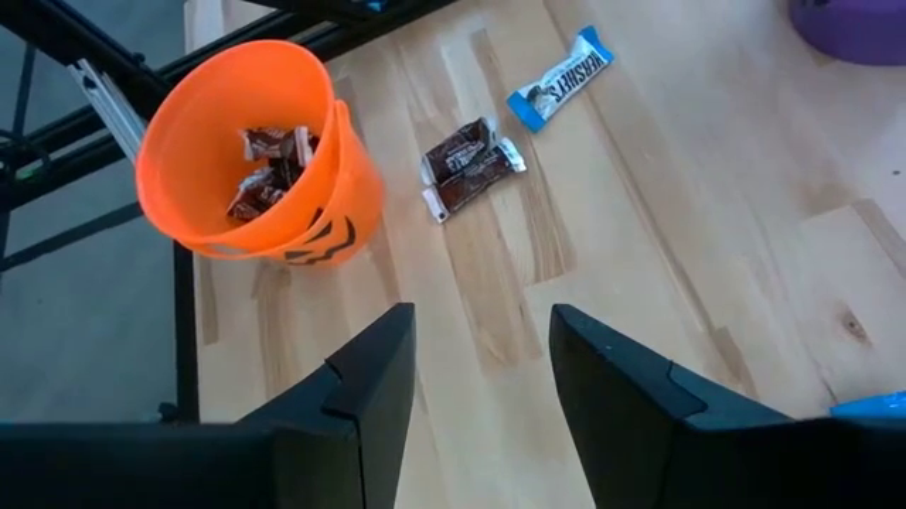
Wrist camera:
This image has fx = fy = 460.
**Question:** wrist cam: the blue-and-white candy near (565, 79) above or below the jaws' center line, how far
(A) down 55 millimeters (B) up 55 millimeters
**Answer:** (B)

**Question:** Side of the blue-and-white candy near (565, 79) with respect to the end effector: left or right?
(A) right (B) left
**Answer:** (A)

**Question:** what's the forward distance to the dark brown candy near (470, 159) from the fingertips along the gripper's axis
(A) 72 millimeters (B) 259 millimeters (C) 137 millimeters (D) 38 millimeters
**Answer:** (B)

**Question:** Left or right of the gripper: the orange cup near (299, 212)?
(A) left (B) right
**Answer:** (A)

